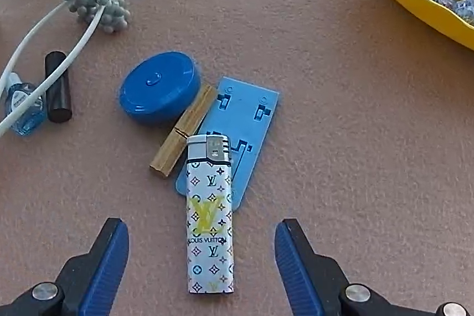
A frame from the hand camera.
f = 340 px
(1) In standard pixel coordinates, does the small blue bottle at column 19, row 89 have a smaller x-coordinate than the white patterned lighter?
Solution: yes
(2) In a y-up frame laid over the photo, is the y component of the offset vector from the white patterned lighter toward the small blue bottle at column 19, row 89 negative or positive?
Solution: positive
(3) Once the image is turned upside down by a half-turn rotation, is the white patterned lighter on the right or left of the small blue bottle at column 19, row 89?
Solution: left
